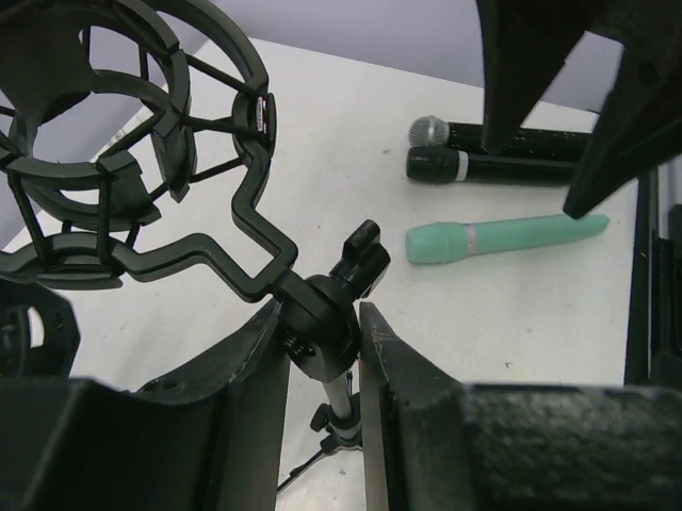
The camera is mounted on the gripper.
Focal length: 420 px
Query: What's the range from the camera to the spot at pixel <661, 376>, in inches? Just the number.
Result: 16
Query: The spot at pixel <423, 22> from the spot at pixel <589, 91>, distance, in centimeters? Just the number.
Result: 27
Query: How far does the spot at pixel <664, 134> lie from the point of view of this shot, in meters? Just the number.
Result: 0.18
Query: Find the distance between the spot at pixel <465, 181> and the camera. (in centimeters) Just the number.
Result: 54
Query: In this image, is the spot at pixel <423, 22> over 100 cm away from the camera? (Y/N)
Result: N.
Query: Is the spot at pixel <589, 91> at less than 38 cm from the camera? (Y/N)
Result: N.
